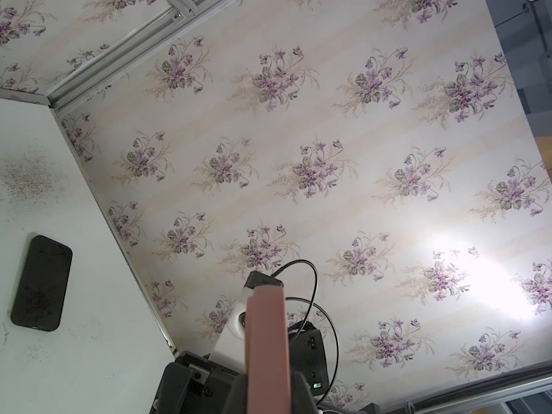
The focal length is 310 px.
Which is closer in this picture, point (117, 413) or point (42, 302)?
point (42, 302)

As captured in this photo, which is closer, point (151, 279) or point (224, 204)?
point (224, 204)

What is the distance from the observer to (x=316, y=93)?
2.362ft

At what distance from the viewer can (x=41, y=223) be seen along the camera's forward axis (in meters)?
0.577

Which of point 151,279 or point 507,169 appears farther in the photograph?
point 151,279

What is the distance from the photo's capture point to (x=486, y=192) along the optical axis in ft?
2.319

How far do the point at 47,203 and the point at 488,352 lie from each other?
1027 mm

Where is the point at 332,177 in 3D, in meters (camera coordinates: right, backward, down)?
(0.135, -0.749, -0.067)

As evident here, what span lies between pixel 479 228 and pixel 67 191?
0.920 metres

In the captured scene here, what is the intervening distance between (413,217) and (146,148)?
673 millimetres

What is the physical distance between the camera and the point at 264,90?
732 millimetres

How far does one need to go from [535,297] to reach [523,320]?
57 millimetres

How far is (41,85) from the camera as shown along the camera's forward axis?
0.711 m

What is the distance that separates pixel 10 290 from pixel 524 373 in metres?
1.062

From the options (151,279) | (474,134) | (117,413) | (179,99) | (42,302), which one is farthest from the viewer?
(151,279)

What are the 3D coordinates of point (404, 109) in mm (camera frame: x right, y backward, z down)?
(286, -702, -204)

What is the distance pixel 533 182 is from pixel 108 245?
3.133 feet

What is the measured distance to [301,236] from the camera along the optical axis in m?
0.782

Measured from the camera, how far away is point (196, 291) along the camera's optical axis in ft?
2.763

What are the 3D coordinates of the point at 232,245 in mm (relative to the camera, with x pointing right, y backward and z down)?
(-113, -808, 94)

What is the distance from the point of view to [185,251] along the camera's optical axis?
0.826m

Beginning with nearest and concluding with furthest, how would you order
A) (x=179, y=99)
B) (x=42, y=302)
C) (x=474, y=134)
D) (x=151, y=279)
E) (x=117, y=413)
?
(x=42, y=302), (x=117, y=413), (x=474, y=134), (x=179, y=99), (x=151, y=279)

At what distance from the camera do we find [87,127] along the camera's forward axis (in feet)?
2.601
